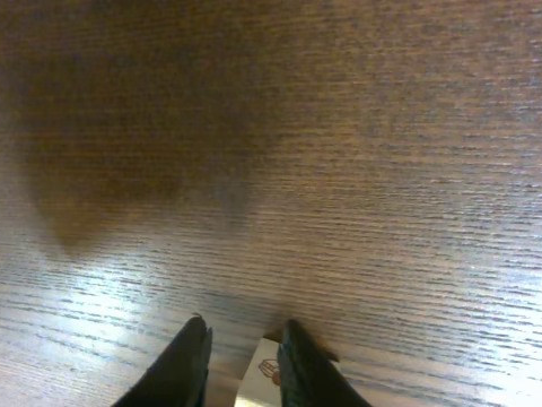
From the viewpoint of this photo, point column 255, row 153 is 119 millimetres away.
The z-distance from the camera to point column 175, row 257 is 141 millimetres.
From the lens, point column 410, row 270 is about 119 millimetres away.
Seen from the camera, point column 279, row 261 lies at a depth of 130 millimetres.
Measured from the camera, the farther of point column 90, row 381 and point column 114, row 29 is point column 90, row 381.
The range from the camera to point column 416, row 109 is 104 millimetres.
Point column 175, row 257 and point column 279, row 261 sit about 42 millimetres from each other.
